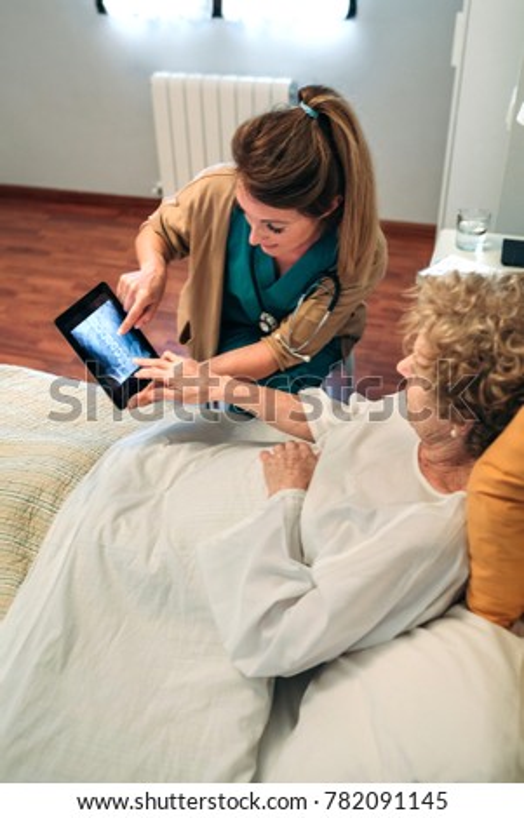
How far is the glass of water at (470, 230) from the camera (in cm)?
184.2
